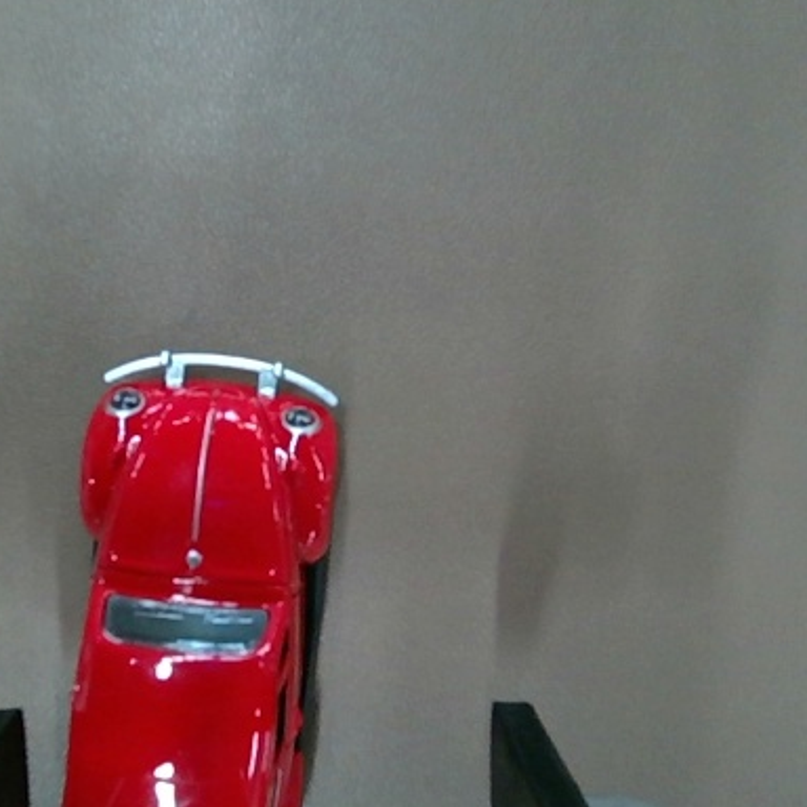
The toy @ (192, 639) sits 43 millimeters from the gripper's fingertips.
